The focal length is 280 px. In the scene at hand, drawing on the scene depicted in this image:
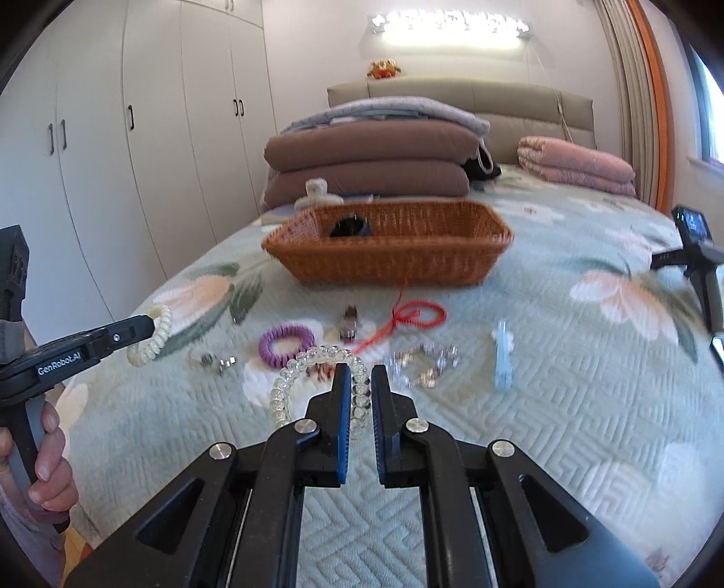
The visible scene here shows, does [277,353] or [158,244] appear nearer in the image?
[277,353]

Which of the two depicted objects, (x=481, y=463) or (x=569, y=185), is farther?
(x=569, y=185)

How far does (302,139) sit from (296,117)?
1467mm

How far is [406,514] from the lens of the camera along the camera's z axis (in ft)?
0.39

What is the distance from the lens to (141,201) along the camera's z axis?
87.6cm

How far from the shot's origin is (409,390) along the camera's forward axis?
0.643 ft

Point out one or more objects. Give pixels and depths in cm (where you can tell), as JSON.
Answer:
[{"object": "quilt", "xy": [566, 407], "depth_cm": 15.0}, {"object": "clear coil band", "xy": [294, 376]}]

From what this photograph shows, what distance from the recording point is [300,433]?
0.246 feet

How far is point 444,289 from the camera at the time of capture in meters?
0.30

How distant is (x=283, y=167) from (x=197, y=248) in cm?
81.8

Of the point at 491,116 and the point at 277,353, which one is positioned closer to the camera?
the point at 277,353

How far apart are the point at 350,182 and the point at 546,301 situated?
2.047 ft

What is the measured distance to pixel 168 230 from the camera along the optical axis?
1.06 m

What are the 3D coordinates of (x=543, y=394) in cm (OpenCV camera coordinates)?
(13.5, 6.9, 16.6)

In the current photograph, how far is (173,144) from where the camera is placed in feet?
3.21

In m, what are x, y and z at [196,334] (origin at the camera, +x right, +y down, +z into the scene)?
(-0.194, 0.040, 0.286)

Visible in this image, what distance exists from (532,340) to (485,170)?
0.80 meters

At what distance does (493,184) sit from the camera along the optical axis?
0.87 m
